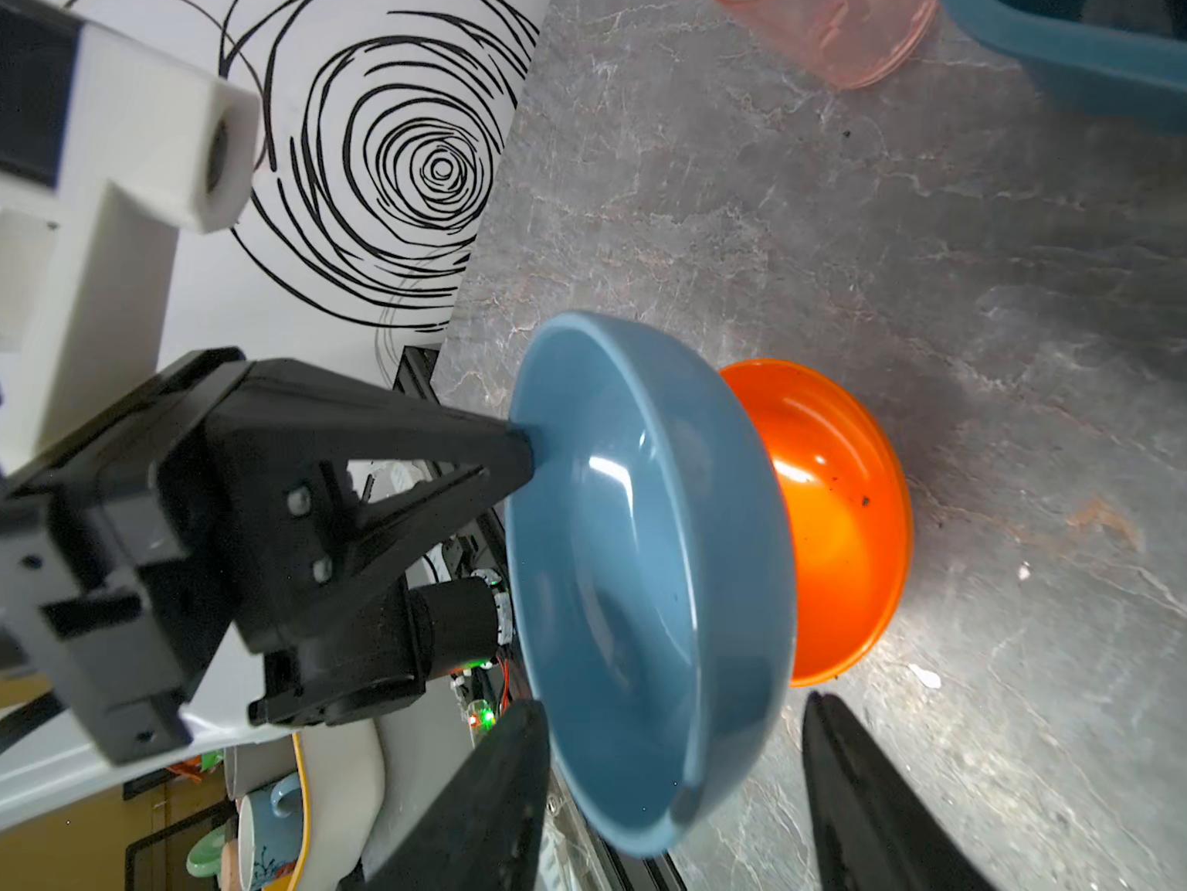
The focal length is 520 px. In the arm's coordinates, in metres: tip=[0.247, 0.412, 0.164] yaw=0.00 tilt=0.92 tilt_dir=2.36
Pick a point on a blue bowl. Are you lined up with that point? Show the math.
Blue bowl: at (619, 641)
Going straight down, the gripper lands at: (873, 621)
Offset right in the image: about -0.063 m
Offset up in the image: about -0.006 m
Image right, in the arm's axes = (cos(yaw), sin(yaw)) = (cos(0.00), sin(0.00)) = (1.000, 0.000)
Image up, in the arm's axes = (-sin(yaw), cos(yaw)) = (0.000, 1.000)
Move = offset right * image right + offset up * image up = -0.063 * (1.000, 0.000) + (-0.006) * (0.000, 1.000) = (-0.063, -0.006) m
Target = tip + move = (0.247, 0.412) + (-0.063, -0.006) = (0.184, 0.406) m
Distance to move = sqrt((-0.063)^2 + (-0.006)^2) = 0.063 m
Lined up (within 0.02 m)? 0.063 >= 0.02, so no
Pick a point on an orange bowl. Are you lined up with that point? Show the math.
Orange bowl: at (840, 474)
Going straight down, the gripper lands at: (873, 621)
Offset right in the image: about -0.015 m
Offset up in the image: about 0.045 m
Image right, in the arm's axes = (cos(yaw), sin(yaw)) = (cos(0.00), sin(0.00)) = (1.000, 0.000)
Image up, in the arm's axes = (-sin(yaw), cos(yaw)) = (0.000, 1.000)
Move = offset right * image right + offset up * image up = -0.015 * (1.000, 0.000) + 0.045 * (0.000, 1.000) = (-0.015, 0.045) m
Target = tip + move = (0.247, 0.412) + (-0.015, 0.045) = (0.232, 0.457) m
Distance to move = sqrt((-0.015)^2 + 0.045^2) = 0.047 m
Lined up (within 0.02 m)? 0.047 >= 0.02, so no
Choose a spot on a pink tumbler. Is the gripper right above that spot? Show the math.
Pink tumbler: at (846, 16)
Going straight down, the gripper lands at: (873, 621)
Offset right in the image: about 0.002 m
Offset up in the image: about 0.197 m
Image right, in the arm's axes = (cos(yaw), sin(yaw)) = (cos(0.00), sin(0.00)) = (1.000, 0.000)
Image up, in the arm's axes = (-sin(yaw), cos(yaw)) = (0.000, 1.000)
Move = offset right * image right + offset up * image up = 0.002 * (1.000, 0.000) + 0.197 * (0.000, 1.000) = (0.002, 0.197) m
Target = tip + move = (0.247, 0.412) + (0.002, 0.197) = (0.249, 0.609) m
Distance to move = sqrt(0.002^2 + 0.197^2) = 0.197 m
Lined up (within 0.02 m)? 0.197 >= 0.02, so no
